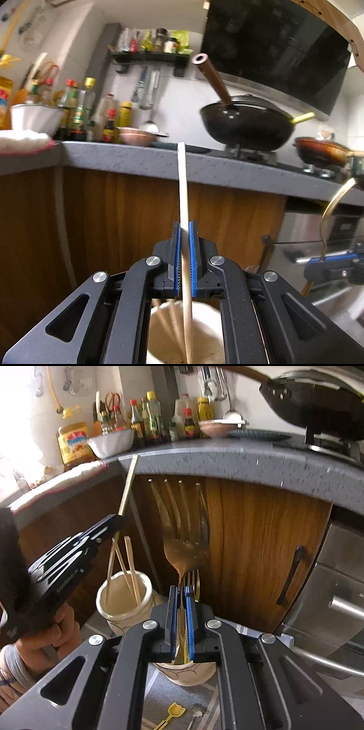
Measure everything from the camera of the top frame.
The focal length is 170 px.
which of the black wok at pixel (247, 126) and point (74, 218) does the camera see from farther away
The black wok at pixel (247, 126).
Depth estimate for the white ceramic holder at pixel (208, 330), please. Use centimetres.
11.9 centimetres.
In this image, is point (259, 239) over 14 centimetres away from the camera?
Yes.
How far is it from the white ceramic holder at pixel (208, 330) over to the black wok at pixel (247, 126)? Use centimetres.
47.7 centimetres.
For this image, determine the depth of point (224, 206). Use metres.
0.304 metres.
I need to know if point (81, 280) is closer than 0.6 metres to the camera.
Yes.
